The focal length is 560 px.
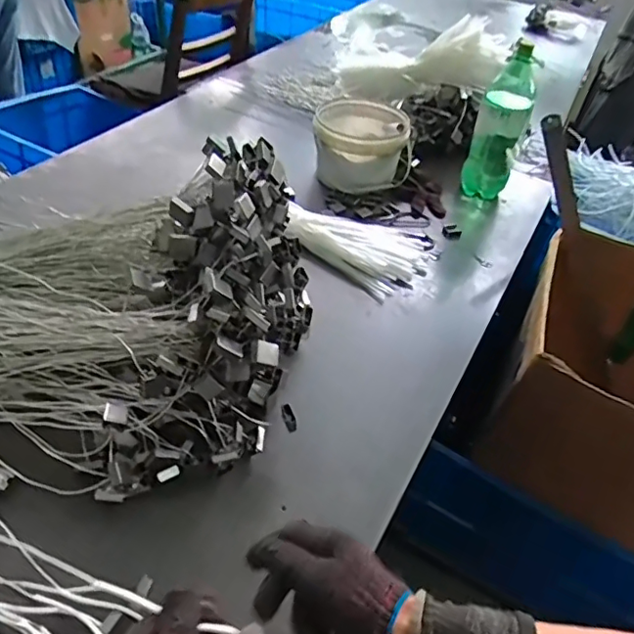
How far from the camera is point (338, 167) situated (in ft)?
4.18

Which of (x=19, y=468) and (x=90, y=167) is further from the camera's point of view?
(x=90, y=167)

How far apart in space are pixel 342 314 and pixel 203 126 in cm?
88.9

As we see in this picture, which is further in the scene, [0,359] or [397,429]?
[397,429]

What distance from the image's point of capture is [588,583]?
110.4 cm

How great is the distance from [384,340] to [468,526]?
49.8cm

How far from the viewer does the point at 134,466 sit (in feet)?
2.19

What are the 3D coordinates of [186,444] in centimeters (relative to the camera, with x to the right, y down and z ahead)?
(-16.2, 15.8, 69.1)

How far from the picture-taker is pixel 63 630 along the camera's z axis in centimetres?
54.4

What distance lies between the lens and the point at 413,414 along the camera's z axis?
1105 millimetres

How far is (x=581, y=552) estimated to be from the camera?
3.529 ft

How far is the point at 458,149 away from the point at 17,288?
1.14 metres

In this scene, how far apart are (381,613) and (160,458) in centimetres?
34.2

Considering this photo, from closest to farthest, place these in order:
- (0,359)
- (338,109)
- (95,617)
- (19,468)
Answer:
1. (95,617)
2. (19,468)
3. (0,359)
4. (338,109)

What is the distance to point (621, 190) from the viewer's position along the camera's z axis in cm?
138.7

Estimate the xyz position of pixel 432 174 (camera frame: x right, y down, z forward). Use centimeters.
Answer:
(28.4, -34.8, 136.4)

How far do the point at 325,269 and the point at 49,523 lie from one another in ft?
2.01

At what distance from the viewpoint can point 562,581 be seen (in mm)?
1132

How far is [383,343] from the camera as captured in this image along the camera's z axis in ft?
3.47

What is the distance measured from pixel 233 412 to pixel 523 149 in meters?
1.33

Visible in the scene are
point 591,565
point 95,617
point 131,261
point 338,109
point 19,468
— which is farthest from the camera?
point 338,109

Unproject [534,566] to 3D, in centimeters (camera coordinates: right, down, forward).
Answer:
(44.9, 51.4, 115.1)

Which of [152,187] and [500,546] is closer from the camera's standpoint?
[500,546]
